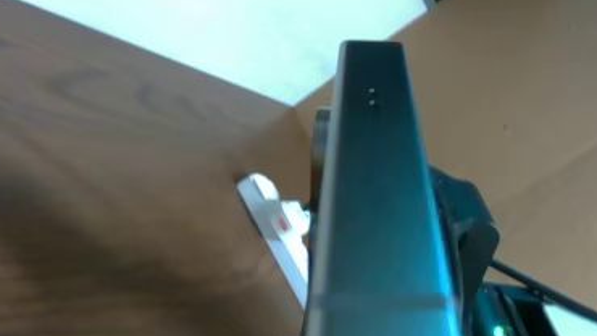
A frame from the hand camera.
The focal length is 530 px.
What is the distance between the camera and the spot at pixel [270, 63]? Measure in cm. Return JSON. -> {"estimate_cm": 96.0}
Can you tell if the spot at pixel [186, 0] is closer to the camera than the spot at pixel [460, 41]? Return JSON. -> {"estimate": true}
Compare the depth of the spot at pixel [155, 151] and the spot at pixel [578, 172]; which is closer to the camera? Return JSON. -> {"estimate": "spot at pixel [155, 151]"}
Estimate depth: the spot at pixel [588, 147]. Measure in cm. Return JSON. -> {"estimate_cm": 90.5}
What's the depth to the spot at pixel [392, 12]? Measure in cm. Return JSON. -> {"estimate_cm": 100.6}
